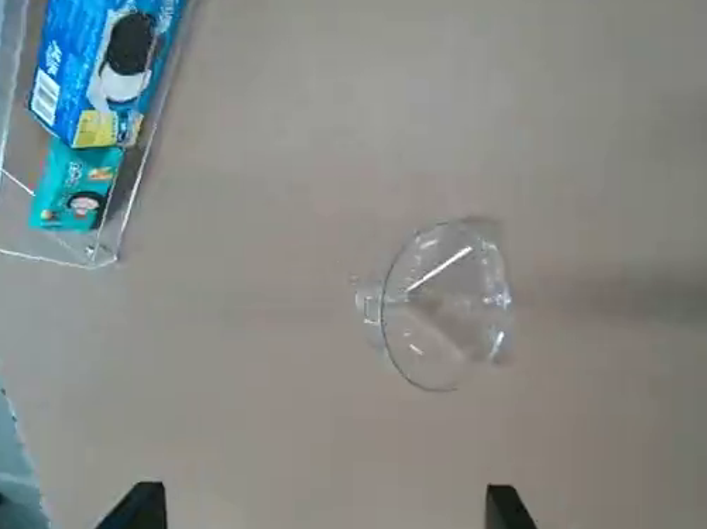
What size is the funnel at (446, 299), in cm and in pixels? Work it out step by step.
Physical span ≈ 11.1 cm
Endpoints: (408, 242), (489, 363)
Span in pixels = √((489 - 408)² + (363 - 242)²) = 146 px
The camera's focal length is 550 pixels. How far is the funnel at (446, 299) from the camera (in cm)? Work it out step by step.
Distance = focal length · physical span / span in pixels = 550 · 11.1 / 146 = 41.8 cm
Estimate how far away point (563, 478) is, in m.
0.426
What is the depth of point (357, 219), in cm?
42.5
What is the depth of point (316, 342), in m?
0.479
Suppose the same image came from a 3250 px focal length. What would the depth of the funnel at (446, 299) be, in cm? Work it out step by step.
Distance = focal length · physical span / span in pixels = 3250 · 11.1 / 146 = 247.1 cm
